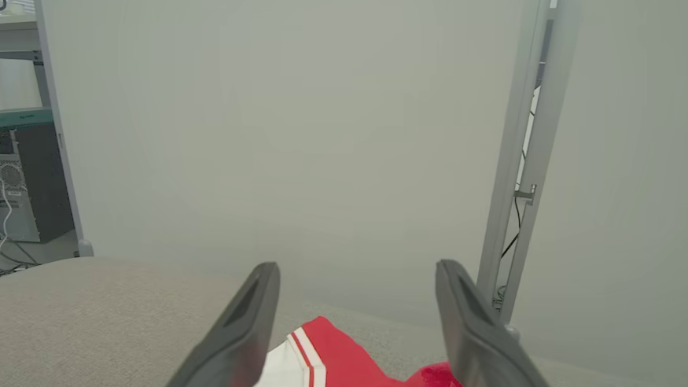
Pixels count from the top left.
Query: What's the distance from my viewpoint to the spot at pixel x=530, y=162 in millimetres? Leave out the unit.
Result: 601
Query: Could you estimate how far the spot at pixel x=490, y=95 is from the camera in millimetres? Leave out the unit.
Result: 596
Query: Compare the depth of the spot at pixel x=598, y=56 and the spot at pixel x=153, y=0; which is closer to the camera?
Result: spot at pixel x=598, y=56
Query: Checking: how far is the spot at pixel x=326, y=195 from my camera right now in millimetres? Leave out the unit.
Result: 728
